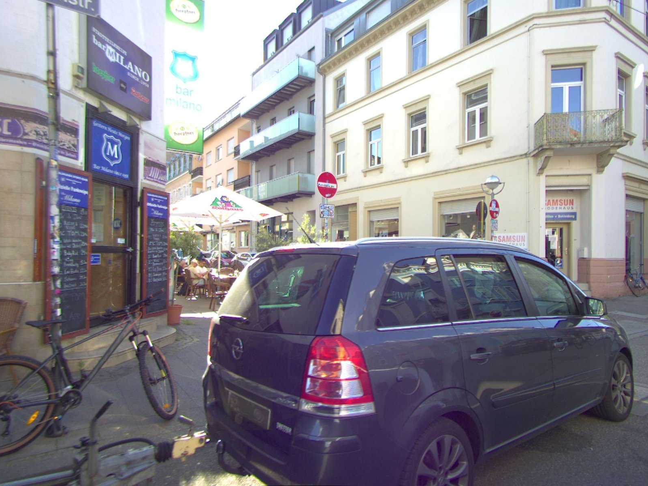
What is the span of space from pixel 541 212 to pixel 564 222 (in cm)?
138

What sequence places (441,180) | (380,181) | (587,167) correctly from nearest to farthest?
(587,167) → (441,180) → (380,181)

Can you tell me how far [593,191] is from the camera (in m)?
13.3

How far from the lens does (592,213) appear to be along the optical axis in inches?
525

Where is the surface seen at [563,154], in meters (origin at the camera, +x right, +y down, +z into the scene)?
(8.02, -2.83, 13.53)

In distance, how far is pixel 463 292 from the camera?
2.63 meters

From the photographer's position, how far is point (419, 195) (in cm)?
1753

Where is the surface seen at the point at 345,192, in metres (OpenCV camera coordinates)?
(1.24, -2.62, 21.82)

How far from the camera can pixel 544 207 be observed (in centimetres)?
1439

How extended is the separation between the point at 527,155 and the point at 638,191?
16.9 feet

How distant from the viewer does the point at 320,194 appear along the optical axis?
8962 mm

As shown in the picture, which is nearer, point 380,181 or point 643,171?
point 643,171

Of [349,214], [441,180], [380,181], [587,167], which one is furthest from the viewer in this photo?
[349,214]

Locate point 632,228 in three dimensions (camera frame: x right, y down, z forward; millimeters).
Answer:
(12108, -536, 15957)

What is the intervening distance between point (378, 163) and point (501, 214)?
6.84 metres

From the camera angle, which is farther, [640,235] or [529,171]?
[640,235]

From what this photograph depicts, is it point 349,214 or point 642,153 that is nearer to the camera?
point 642,153

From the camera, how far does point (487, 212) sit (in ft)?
39.9

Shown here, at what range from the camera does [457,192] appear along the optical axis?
52.5 ft

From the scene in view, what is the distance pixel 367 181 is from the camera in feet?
66.5

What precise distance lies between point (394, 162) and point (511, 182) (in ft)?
19.5

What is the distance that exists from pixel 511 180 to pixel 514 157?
29.4 inches

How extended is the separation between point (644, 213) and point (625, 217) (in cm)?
63
